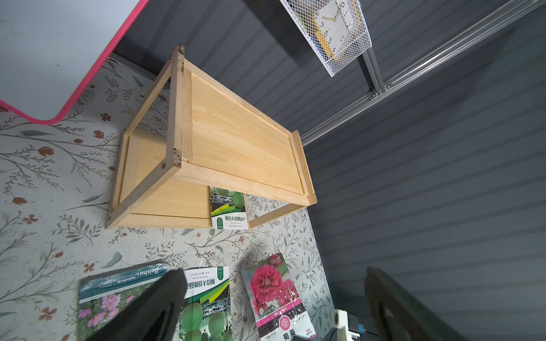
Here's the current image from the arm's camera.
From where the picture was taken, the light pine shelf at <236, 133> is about 299 millimetres away.
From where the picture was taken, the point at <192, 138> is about 228 millimetres away.
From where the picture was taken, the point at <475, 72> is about 615 millimetres away.
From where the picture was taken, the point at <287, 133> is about 454 millimetres away.
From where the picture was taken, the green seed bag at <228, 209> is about 474 millimetres away.
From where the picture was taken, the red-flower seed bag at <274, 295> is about 431 millimetres away.
